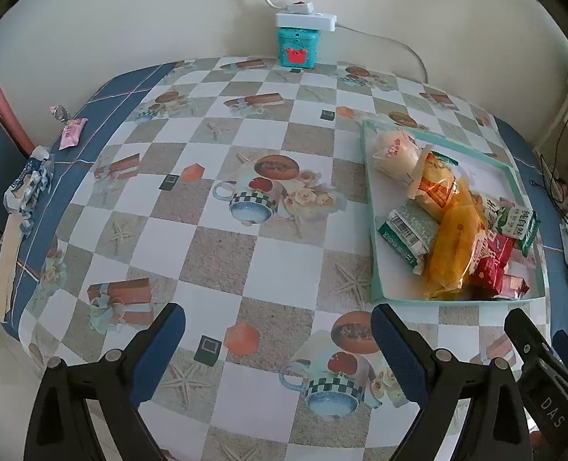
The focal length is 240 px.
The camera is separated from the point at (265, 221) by 24 centimetres.
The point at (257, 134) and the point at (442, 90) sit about 47 centimetres from each other.
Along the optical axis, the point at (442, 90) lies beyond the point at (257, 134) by 9 centimetres.
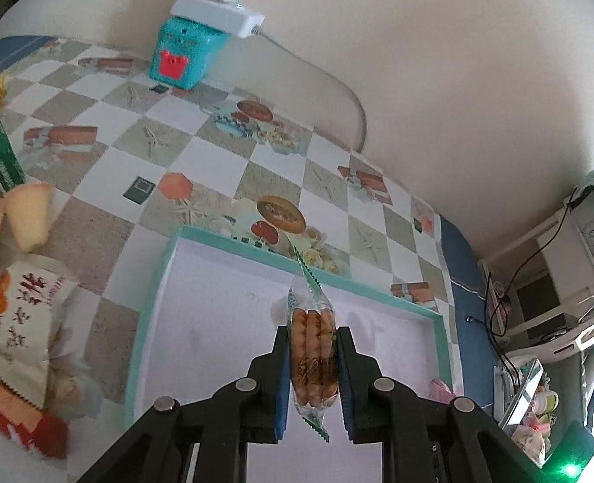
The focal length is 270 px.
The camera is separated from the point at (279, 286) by 21 centimetres.
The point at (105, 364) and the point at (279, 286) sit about 14 centimetres from each other.
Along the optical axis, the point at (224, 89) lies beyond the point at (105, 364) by 21 centimetres.
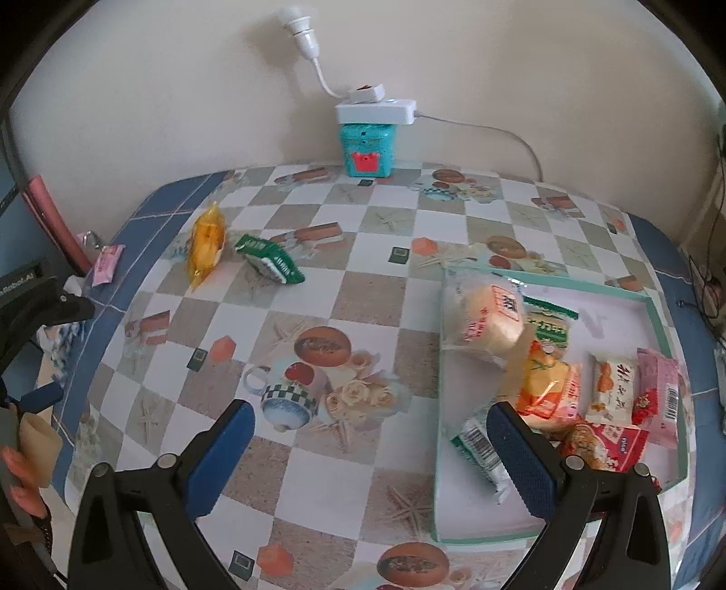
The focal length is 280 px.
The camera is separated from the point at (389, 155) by 37 centimetres.
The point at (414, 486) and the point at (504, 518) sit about 8 centimetres from each other.
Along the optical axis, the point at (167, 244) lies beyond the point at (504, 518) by 21 centimetres.
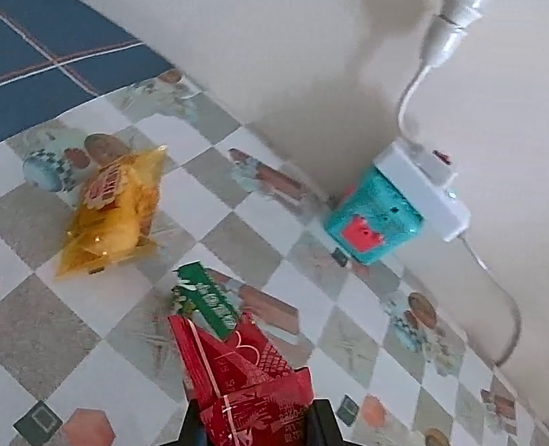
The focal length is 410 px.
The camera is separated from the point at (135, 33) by 50 centimetres.
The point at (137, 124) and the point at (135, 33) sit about 20 centimetres from each other.
